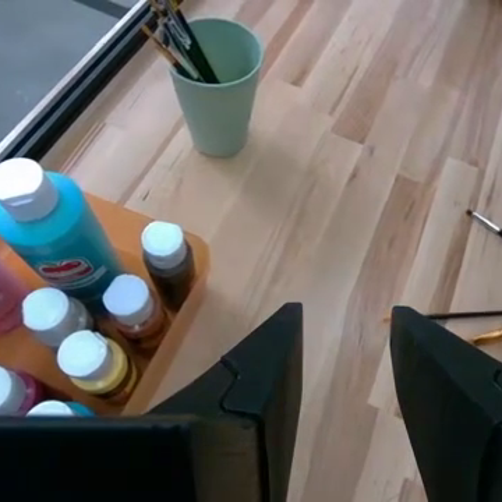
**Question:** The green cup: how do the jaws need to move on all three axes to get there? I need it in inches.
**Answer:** left: 3.4, up: 1.8 and forward: 11.8

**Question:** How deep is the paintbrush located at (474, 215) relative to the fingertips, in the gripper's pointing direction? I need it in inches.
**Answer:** 13.6

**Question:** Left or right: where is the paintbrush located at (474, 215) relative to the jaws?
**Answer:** right

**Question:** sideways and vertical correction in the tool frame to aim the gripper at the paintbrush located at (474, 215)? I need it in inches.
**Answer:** right: 6.2 and down: 2.5

